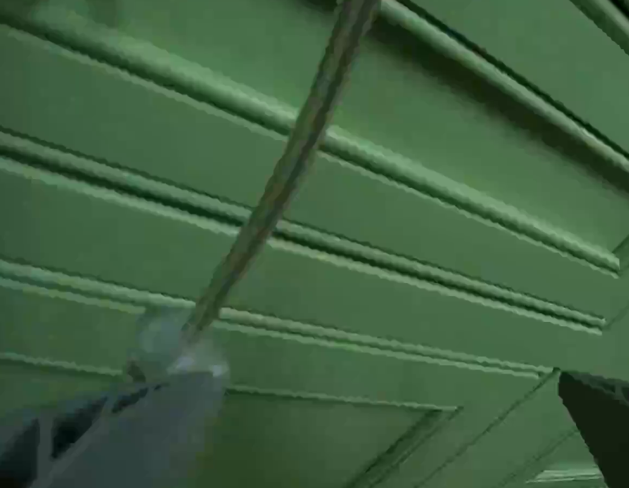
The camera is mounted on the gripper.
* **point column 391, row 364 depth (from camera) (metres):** 0.281
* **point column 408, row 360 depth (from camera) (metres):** 0.281
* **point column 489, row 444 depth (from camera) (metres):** 0.392
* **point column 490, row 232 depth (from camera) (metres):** 0.224
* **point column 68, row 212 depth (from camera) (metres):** 0.176
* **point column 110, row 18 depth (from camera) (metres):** 0.142
